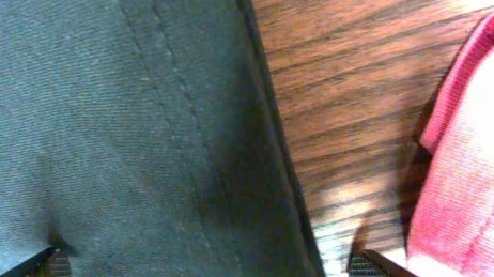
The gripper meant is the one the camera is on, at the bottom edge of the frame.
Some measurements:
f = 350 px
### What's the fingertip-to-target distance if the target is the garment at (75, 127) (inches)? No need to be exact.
The gap between the jaw tips and the garment at (75, 127) is about 2 in.

